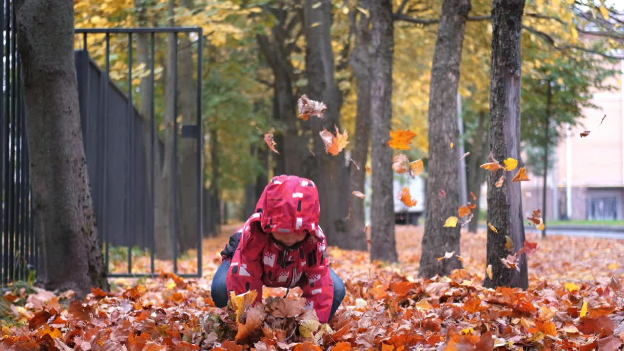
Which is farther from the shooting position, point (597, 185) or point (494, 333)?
point (597, 185)

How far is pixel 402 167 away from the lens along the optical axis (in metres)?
4.80

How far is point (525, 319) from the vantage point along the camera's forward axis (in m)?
3.90

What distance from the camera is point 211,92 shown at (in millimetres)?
18469

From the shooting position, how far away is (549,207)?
50.5m

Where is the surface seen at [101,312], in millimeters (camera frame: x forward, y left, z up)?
(4359, 1370, -888)

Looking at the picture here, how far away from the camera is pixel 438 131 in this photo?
25.5 feet

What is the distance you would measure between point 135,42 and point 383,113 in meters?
7.97

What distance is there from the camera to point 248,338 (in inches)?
138

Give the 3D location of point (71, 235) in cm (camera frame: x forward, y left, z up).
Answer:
(550, 197, -49)

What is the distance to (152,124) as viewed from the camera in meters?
8.07

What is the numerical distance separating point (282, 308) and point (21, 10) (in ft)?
11.5

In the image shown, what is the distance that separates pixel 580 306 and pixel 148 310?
280cm

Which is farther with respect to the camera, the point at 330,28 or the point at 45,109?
the point at 330,28

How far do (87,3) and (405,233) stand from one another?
62.1 ft

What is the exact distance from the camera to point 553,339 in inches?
137

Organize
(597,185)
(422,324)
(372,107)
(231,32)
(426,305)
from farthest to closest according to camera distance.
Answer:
1. (597,185)
2. (231,32)
3. (372,107)
4. (426,305)
5. (422,324)

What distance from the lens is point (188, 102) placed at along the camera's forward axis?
1383 cm

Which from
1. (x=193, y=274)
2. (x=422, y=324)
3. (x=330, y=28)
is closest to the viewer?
(x=422, y=324)

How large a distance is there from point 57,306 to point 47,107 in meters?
1.62

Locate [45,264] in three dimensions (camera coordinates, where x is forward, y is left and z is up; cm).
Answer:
(552, 220, -73)

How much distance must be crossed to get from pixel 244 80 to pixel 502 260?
14.4 metres

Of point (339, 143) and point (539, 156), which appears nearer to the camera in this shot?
point (339, 143)
